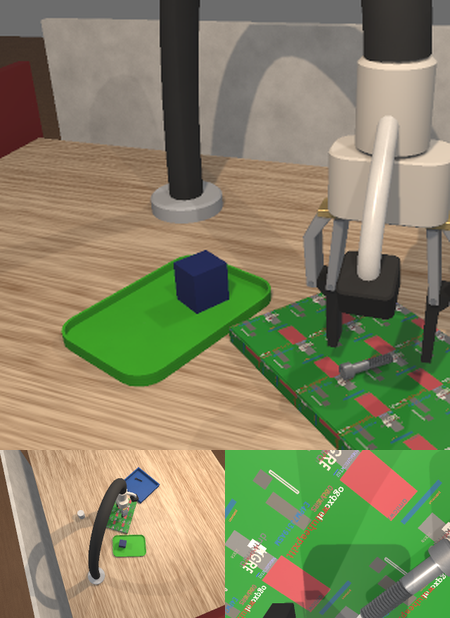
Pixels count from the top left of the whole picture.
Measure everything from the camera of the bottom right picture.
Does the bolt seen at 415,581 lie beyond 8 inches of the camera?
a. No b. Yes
a
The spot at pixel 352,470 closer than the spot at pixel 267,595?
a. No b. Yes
b
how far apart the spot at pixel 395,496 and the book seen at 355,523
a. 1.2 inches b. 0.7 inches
b
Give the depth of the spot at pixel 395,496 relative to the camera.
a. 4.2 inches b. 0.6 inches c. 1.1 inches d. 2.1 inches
a
